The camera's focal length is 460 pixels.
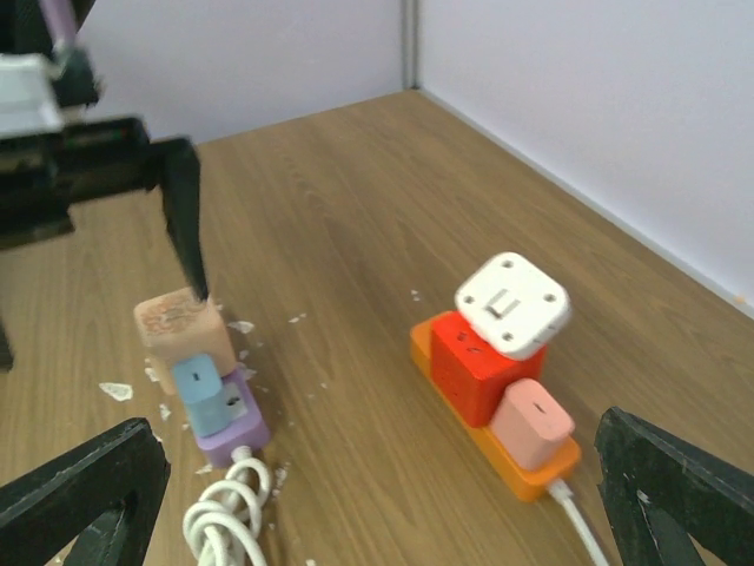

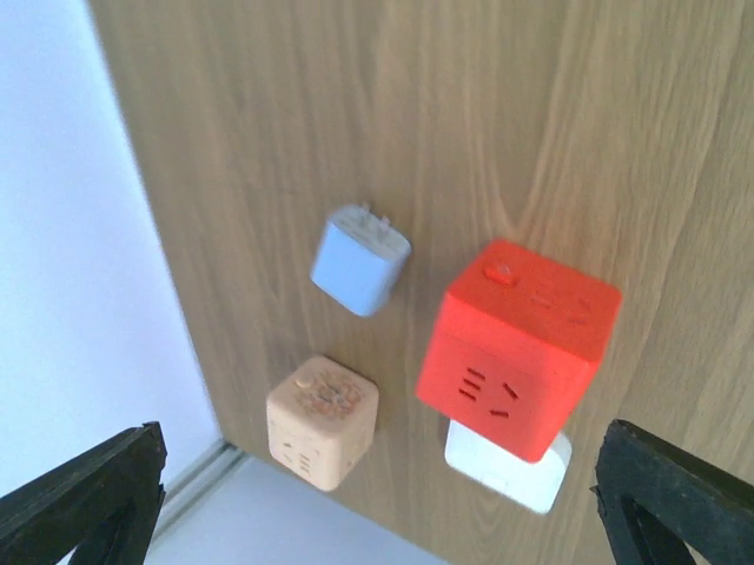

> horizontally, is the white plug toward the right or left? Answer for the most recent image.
Right
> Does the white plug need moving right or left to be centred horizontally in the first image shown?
Left
